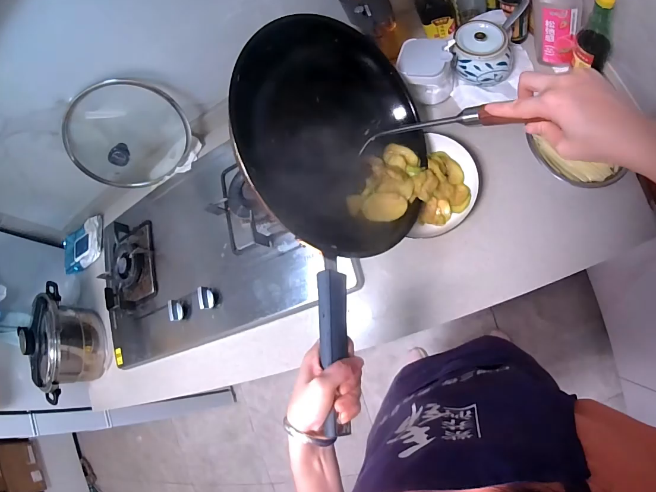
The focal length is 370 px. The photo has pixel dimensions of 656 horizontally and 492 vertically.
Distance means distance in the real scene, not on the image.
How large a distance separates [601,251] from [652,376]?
56.8 centimetres

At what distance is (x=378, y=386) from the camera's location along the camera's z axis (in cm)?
139.3

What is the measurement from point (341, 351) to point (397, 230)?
20.1 centimetres

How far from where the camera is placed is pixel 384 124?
0.50 m

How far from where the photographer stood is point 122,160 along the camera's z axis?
708 mm

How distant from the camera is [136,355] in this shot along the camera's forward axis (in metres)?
0.82

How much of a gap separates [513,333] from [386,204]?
1029 mm

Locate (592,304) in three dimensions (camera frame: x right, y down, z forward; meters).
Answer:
(1.047, 0.232, 1.165)

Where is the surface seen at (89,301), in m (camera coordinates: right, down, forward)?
(-0.746, 0.160, 0.950)

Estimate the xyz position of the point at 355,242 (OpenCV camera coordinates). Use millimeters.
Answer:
(35, -5, 467)

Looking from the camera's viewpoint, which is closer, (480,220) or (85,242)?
(480,220)

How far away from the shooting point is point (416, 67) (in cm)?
54.2

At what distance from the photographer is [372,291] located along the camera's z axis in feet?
1.95

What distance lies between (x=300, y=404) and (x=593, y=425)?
0.29 m

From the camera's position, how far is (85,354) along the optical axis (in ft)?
2.58

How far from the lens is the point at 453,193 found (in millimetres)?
550

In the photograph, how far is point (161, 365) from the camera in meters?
0.77

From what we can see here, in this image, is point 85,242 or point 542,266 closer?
point 542,266

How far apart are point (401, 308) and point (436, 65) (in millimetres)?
402

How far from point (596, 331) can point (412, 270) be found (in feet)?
3.73
